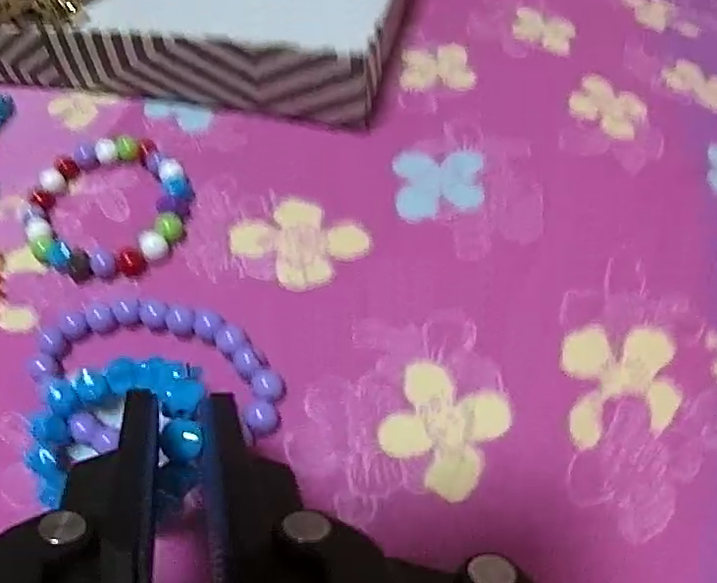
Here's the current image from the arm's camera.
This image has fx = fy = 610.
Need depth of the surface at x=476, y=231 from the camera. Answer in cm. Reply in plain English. Roughly 21cm from the viewpoint.
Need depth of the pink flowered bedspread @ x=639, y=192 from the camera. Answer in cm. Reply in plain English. Roughly 22cm from the viewpoint.
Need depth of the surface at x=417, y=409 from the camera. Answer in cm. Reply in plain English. Roughly 17cm from the viewpoint.
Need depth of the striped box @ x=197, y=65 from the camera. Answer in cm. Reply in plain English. Roughly 22cm from the viewpoint.
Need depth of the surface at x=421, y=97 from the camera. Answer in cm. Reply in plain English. Roughly 25cm from the viewpoint.
